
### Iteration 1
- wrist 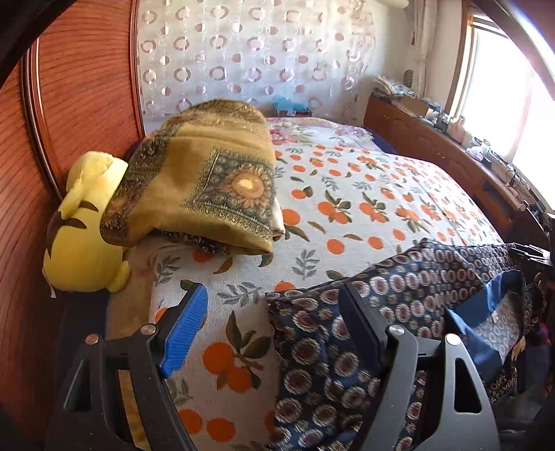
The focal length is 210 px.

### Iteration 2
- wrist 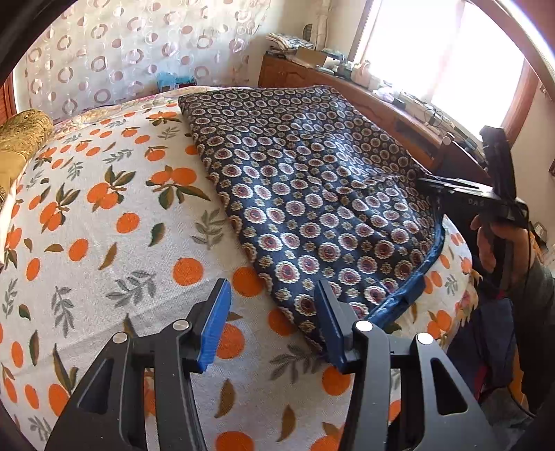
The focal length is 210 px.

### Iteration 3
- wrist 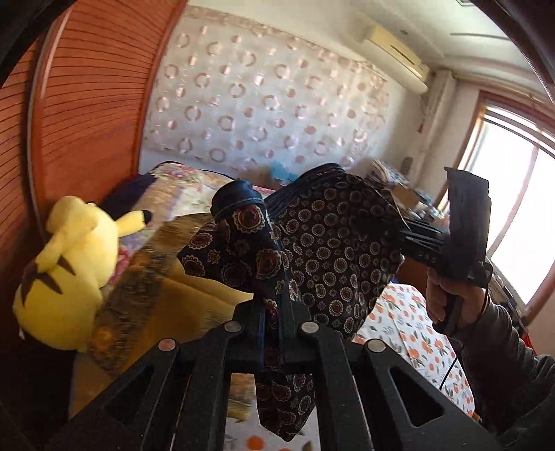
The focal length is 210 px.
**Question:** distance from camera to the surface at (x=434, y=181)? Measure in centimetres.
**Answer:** 158.9 centimeters from the camera.

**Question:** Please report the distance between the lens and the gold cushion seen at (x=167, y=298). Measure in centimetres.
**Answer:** About 18.7 centimeters from the camera.

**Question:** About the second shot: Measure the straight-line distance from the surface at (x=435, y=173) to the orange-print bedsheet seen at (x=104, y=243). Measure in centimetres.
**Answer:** My estimate is 88.1 centimeters.

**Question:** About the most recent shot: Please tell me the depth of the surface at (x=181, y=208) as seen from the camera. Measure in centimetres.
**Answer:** I'd say 79.4 centimeters.

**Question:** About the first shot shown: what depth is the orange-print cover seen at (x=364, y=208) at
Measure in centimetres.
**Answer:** Maybe 26.3 centimeters.

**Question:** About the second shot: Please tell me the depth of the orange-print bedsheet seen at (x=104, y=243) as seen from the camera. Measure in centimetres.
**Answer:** The orange-print bedsheet seen at (x=104, y=243) sits about 11.9 centimeters away.

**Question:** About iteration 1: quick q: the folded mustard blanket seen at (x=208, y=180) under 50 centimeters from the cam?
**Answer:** Yes.

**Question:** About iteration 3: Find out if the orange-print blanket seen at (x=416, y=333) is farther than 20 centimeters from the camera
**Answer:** Yes.

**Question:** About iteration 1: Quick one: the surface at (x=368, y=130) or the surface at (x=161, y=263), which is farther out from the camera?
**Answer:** My answer is the surface at (x=368, y=130).

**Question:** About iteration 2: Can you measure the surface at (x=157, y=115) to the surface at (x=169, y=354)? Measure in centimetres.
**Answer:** My estimate is 31.3 centimeters.

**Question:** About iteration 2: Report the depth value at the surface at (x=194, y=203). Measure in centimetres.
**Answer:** It's 16.0 centimeters away.

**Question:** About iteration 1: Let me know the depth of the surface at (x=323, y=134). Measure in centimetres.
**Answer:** I'd estimate 112.4 centimeters.

